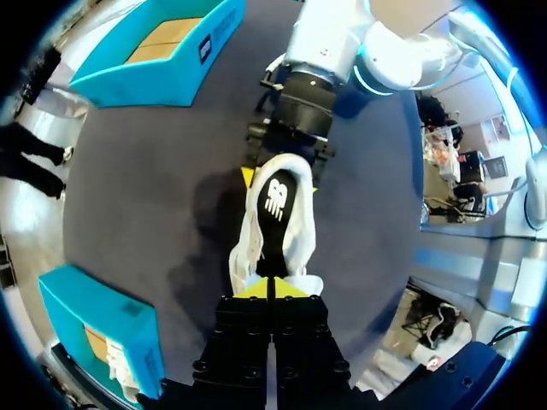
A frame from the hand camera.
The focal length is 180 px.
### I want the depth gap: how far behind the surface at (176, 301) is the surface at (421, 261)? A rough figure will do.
28 centimetres.

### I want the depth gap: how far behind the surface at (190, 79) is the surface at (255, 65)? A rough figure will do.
8 centimetres.

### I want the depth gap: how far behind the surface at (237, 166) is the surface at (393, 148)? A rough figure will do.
7 centimetres.

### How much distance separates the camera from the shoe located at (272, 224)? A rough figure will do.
28 centimetres.

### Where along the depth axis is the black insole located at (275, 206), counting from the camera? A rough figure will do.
28 centimetres.

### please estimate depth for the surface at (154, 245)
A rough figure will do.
28 centimetres.

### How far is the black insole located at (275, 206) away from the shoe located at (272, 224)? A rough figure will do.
3 centimetres.

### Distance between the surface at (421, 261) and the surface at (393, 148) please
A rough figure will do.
55 centimetres.

